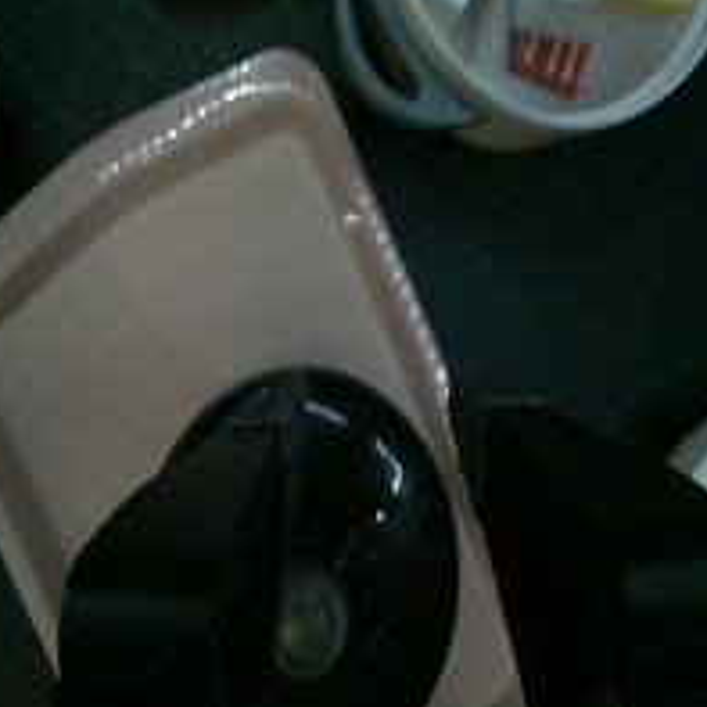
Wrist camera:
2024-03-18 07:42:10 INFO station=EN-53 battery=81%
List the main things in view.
Pink dish, shiny black lid-like object, pale container with a handle, black gripper fingers
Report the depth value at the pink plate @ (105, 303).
17.6 cm
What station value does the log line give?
The log line gives the station as EN-53.
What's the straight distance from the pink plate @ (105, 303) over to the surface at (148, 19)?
6.9 cm
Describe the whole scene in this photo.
A shiny black, rounded object that looks like a pot lid sits on a pale pink rectangular dish with a raised rim, between two black gripper fingers. Above the dish is part of a pale, round container with a grey-blue handle and red and yellow things inside. The surface underneath is dark and the lighting is dim.
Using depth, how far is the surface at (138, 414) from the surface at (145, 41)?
8.9 cm
